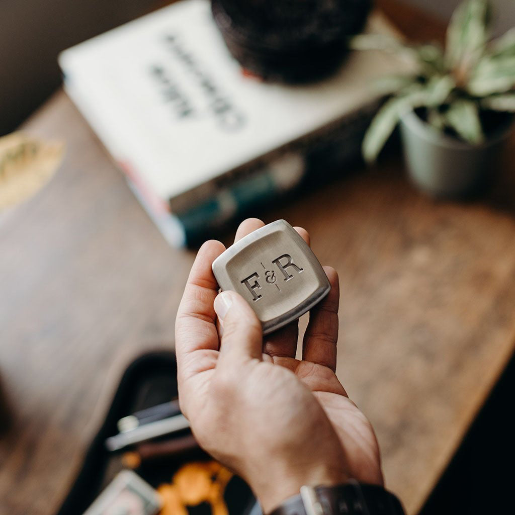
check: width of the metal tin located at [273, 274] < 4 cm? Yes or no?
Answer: no
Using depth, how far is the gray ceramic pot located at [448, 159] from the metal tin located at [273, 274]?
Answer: about 227 mm
